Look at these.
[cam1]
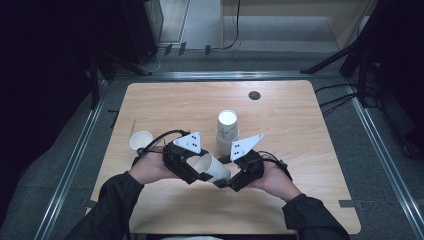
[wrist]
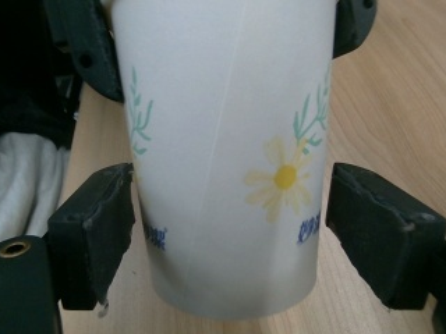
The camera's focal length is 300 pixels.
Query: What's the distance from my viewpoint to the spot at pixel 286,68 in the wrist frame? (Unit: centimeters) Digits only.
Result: 6.8
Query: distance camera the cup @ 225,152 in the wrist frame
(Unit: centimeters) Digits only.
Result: 7.1
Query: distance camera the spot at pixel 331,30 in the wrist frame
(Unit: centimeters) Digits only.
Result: 7.4
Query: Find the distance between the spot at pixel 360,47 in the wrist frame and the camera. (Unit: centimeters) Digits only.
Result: 30.6
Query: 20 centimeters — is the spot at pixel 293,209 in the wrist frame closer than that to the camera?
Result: yes
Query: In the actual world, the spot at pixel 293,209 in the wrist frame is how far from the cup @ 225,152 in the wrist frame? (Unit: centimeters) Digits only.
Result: 2.4
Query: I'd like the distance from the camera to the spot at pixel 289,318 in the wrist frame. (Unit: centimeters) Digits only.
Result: 17.4
